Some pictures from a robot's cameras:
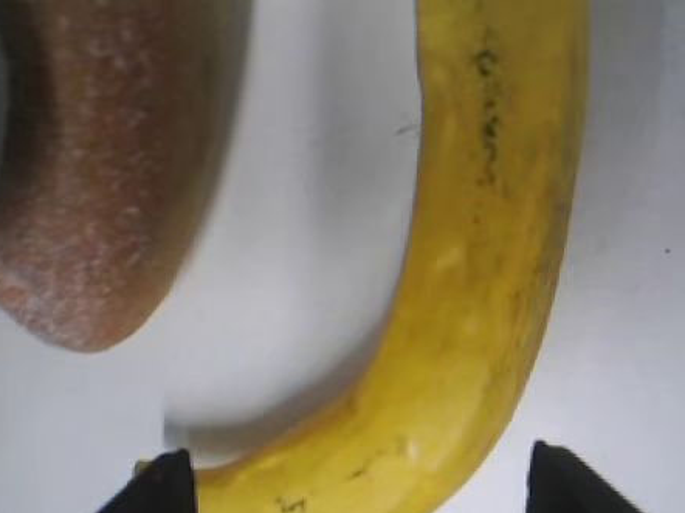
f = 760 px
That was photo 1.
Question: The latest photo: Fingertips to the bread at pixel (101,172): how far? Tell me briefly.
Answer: I'd put it at 12.0 centimetres.

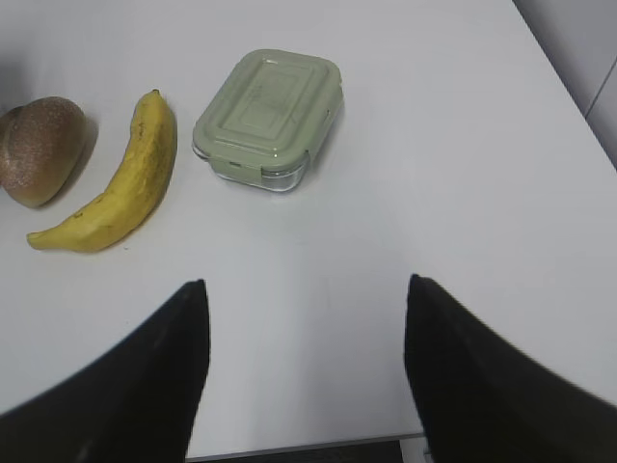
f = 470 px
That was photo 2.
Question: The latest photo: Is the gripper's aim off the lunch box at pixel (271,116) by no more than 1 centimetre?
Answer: no

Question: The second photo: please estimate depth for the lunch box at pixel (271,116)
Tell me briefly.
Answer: The lunch box at pixel (271,116) sits about 39.8 centimetres away.

